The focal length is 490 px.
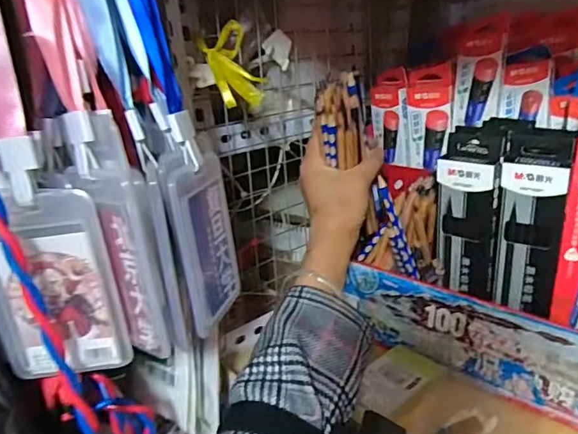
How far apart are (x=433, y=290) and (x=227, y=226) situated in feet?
0.671

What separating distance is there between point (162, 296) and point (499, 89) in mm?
395

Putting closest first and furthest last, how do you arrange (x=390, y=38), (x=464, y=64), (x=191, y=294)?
(x=191, y=294) < (x=464, y=64) < (x=390, y=38)

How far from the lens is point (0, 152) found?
258 millimetres

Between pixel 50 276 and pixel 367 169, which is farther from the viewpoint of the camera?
pixel 367 169

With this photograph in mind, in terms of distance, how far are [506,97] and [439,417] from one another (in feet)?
1.051

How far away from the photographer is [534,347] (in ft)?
1.253

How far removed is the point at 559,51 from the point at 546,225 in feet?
0.803

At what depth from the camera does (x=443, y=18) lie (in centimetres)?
68.2

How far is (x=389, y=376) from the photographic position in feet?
1.459

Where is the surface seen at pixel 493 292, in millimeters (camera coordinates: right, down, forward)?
(176, 65, 411)

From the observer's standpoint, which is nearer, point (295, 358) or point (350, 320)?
point (295, 358)

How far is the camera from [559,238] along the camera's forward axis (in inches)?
14.52

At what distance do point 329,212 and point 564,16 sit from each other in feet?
1.137

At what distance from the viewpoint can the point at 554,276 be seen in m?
0.377

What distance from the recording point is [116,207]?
0.268 m

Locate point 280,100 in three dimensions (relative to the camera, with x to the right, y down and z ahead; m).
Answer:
(-0.009, -0.129, 0.542)

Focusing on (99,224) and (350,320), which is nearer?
(99,224)

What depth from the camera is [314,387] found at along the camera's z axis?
314 mm

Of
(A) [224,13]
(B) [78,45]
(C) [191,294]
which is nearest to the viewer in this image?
(B) [78,45]

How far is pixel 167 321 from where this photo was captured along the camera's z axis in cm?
28.2

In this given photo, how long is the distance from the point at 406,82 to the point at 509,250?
0.239 meters

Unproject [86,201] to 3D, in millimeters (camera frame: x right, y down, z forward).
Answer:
(-109, -8, 270)
